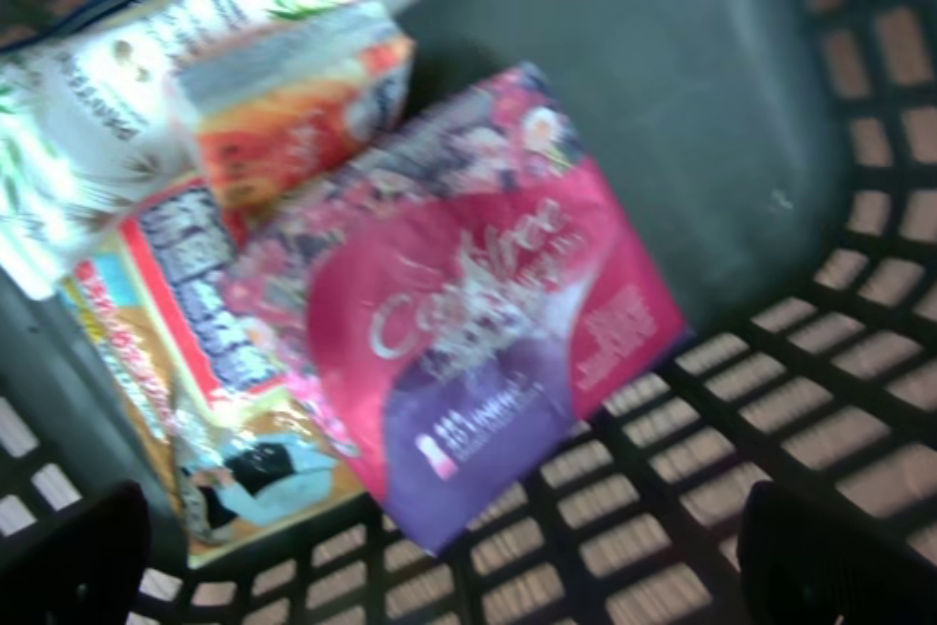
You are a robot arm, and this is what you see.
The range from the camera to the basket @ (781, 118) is 237 millimeters.
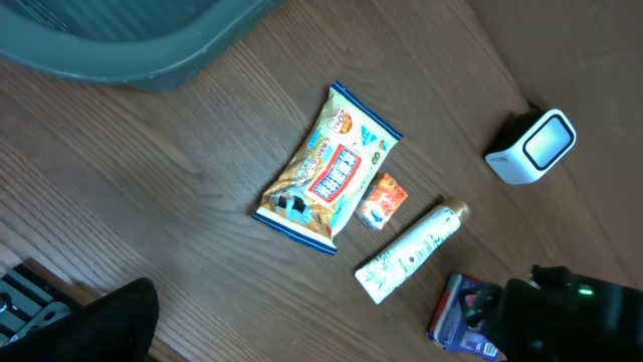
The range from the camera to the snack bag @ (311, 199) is 463 millimeters.
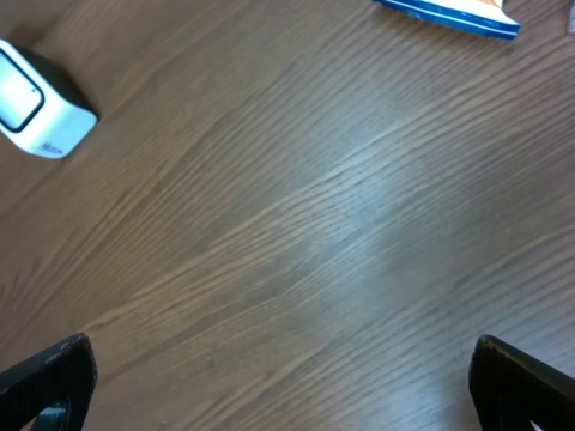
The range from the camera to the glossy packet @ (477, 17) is 326 millimeters.
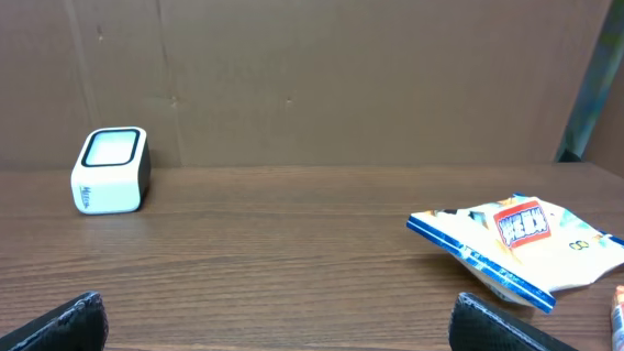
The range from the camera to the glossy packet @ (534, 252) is 364 millimeters.
